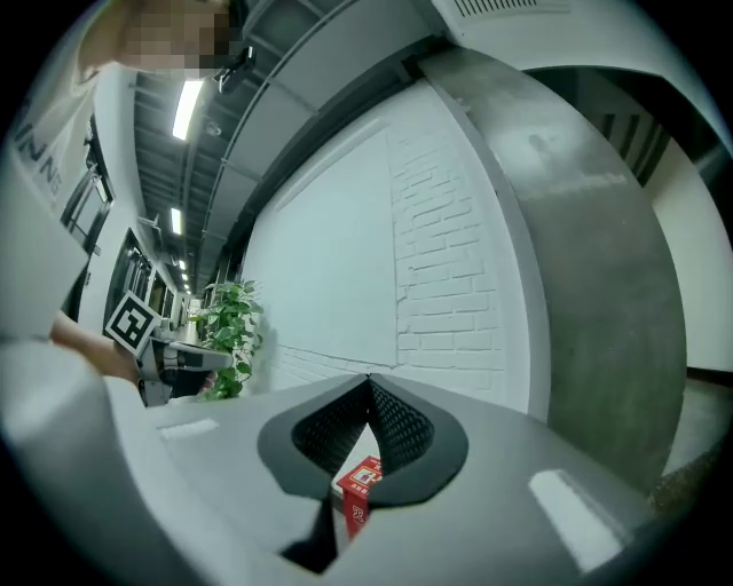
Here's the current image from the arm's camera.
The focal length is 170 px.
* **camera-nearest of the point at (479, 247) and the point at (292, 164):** point at (479, 247)
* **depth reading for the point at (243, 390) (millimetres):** 1748
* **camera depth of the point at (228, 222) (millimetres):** 2864
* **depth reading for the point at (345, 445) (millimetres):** 83
